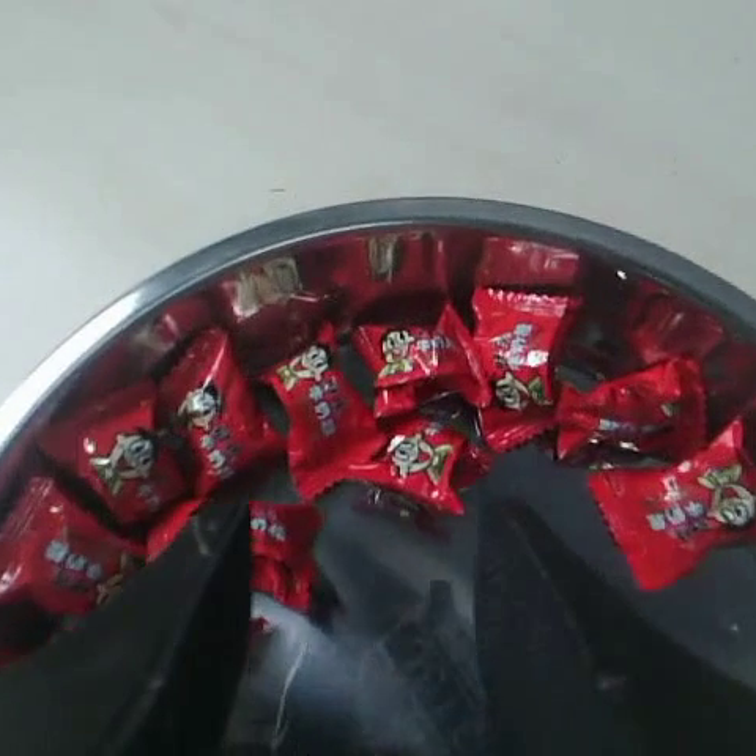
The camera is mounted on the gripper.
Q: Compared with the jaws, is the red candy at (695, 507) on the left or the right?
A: right
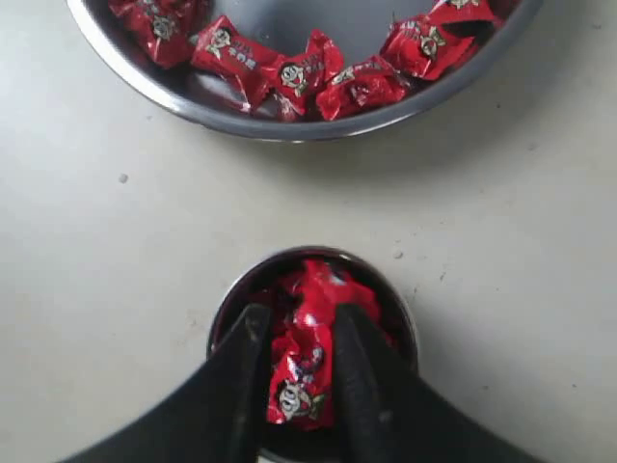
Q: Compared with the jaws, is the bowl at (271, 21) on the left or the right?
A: left
